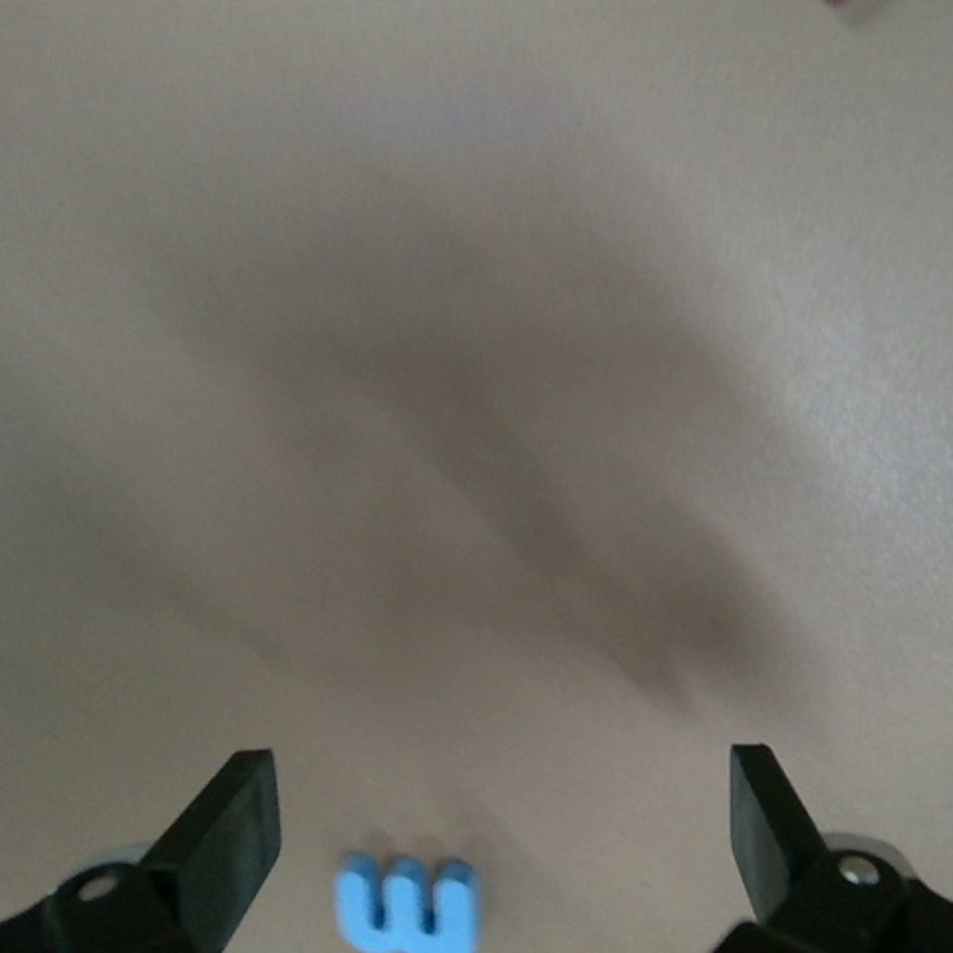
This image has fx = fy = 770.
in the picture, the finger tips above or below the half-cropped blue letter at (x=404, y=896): above
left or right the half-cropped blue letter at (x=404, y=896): left
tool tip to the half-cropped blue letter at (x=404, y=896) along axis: 2.8 centimetres
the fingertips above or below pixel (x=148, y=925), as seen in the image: above
